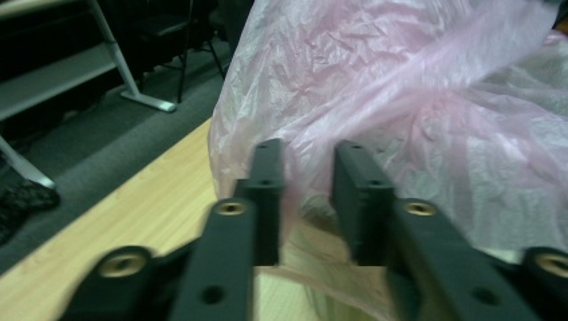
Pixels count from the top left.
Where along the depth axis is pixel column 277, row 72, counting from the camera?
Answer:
133 mm
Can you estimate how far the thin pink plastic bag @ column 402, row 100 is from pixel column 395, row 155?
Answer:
26 mm
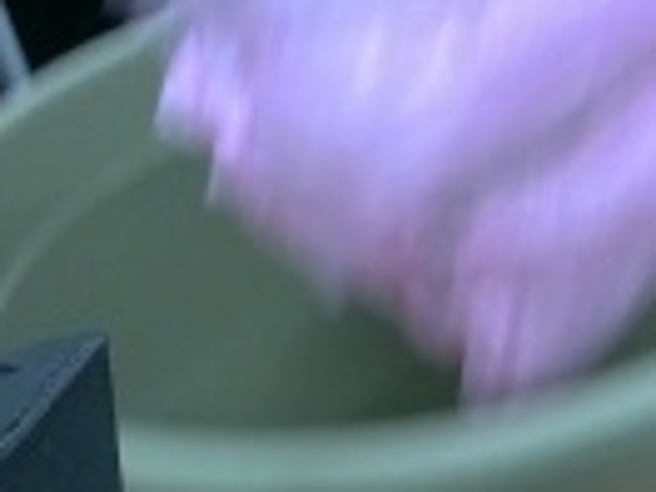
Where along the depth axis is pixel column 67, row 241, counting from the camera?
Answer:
296 mm
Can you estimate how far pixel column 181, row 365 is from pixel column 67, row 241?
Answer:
56 mm
